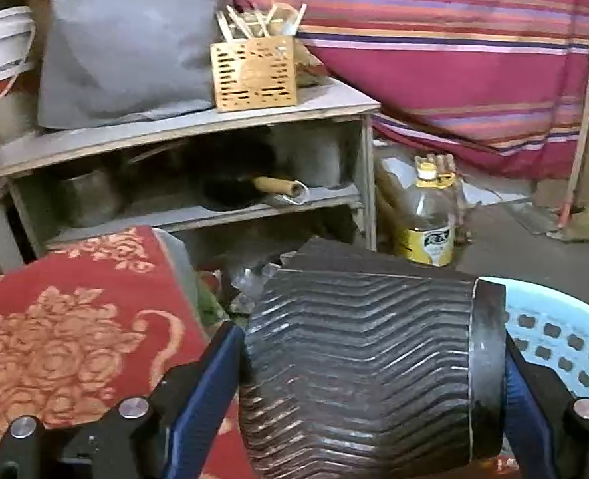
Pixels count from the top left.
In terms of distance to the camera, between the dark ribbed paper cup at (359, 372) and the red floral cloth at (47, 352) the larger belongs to the red floral cloth.
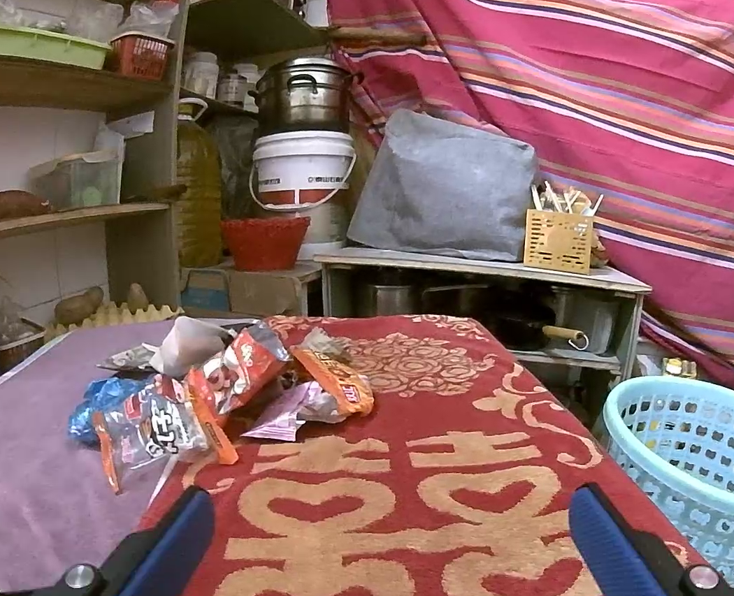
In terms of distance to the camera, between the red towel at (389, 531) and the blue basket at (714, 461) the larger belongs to the blue basket.
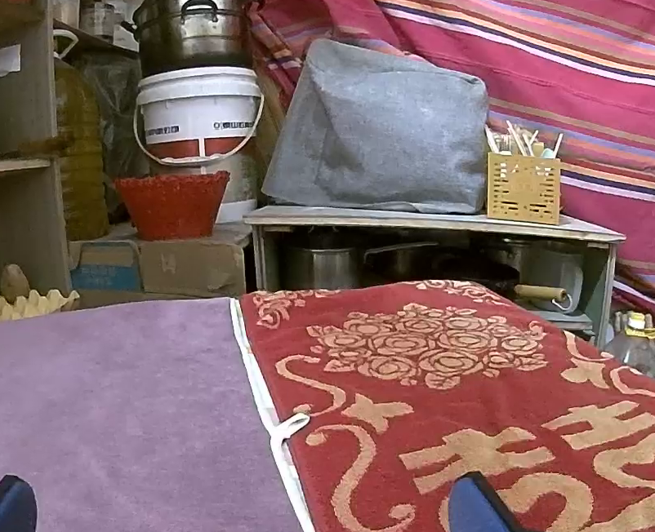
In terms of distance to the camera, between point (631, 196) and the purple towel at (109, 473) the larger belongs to point (631, 196).
